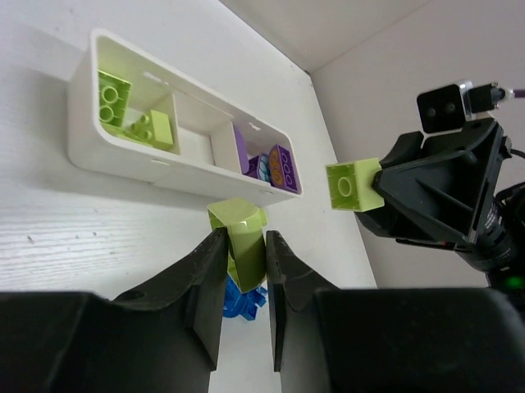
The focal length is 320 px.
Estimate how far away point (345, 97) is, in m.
0.839
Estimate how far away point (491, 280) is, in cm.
29.9
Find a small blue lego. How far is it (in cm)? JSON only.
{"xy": [239, 303], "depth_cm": 32.9}
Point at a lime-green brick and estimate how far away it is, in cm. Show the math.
Location: (350, 179)
Edges: (352, 162), (360, 211)
Apparent size = √((360 - 352)² + (211 - 162)²) = 50 px
True size ≈ 3.0 cm
Distance = focal length × true size / apparent size = 320 × 3.0 / 50 = 19.2 cm
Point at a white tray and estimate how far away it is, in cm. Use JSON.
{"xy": [207, 167], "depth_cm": 28.3}
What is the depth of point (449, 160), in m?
0.232
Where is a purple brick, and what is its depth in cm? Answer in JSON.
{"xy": [281, 163], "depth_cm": 42.5}
